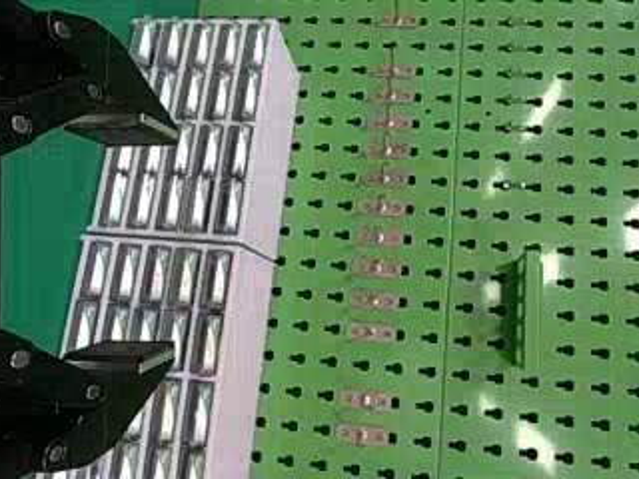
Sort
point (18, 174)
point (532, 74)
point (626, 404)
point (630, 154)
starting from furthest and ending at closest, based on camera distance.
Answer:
1. point (532, 74)
2. point (630, 154)
3. point (626, 404)
4. point (18, 174)

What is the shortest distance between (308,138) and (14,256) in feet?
1.453

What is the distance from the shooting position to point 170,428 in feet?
1.744

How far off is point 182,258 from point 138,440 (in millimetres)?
224

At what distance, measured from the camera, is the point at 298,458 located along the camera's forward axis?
642 mm

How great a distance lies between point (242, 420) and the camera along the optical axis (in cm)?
61.5

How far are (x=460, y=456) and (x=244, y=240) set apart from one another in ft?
1.416

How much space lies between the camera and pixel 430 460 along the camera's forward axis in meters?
0.606

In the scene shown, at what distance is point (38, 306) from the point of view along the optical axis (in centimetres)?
55.0

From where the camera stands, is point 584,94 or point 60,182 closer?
point 60,182

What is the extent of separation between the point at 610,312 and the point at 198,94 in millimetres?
675

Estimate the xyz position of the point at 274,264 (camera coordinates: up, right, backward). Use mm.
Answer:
(-40, -71, -708)

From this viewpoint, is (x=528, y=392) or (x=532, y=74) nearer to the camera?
(x=528, y=392)

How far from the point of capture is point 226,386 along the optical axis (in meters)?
0.552

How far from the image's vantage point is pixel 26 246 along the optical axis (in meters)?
0.530

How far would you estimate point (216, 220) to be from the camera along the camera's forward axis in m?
0.579

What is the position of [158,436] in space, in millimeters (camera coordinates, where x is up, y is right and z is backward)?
(-237, -192, -534)

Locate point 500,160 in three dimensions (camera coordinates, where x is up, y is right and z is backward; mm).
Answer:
(128, 293, -676)

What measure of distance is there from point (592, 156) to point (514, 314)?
0.286 meters

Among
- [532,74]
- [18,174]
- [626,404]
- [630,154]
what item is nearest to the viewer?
[18,174]

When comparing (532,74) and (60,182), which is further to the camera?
(532,74)

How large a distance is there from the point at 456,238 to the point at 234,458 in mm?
451

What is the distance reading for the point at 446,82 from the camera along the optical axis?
0.722 meters
